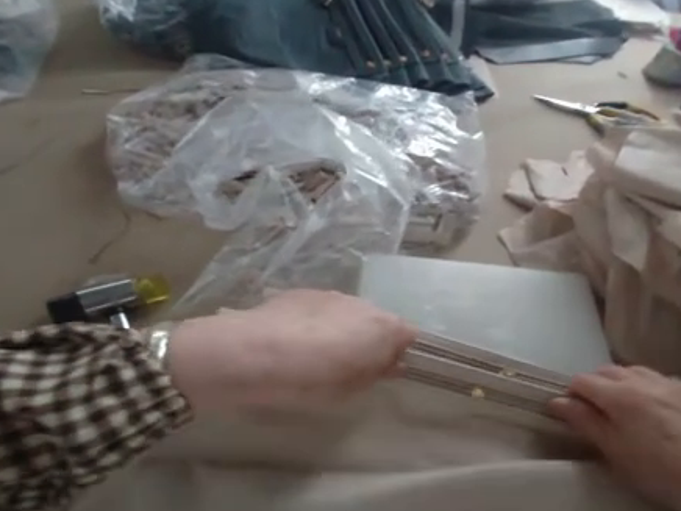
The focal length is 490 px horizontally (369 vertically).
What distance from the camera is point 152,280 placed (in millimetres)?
387

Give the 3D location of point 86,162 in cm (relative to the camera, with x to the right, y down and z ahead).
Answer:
(-24.4, -12.0, 49.4)

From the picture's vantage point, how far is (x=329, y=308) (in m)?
0.27

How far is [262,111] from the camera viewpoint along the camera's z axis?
0.33m

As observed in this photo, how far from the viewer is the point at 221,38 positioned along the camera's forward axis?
588 millimetres

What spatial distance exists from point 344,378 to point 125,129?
1.242 feet

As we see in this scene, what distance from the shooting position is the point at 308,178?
1.525ft

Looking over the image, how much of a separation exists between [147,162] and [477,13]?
0.59 metres

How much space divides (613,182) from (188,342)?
40.4 cm

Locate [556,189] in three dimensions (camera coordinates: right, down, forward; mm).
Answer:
(233, -95, 511)

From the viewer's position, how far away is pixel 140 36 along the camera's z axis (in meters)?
0.57

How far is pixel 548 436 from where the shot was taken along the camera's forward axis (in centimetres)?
29.6

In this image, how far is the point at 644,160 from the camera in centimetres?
41.4

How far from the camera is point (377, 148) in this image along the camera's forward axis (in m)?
0.32

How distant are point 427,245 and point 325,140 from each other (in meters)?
0.19

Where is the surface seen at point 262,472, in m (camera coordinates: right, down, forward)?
(-0.043, 0.164, 0.283)
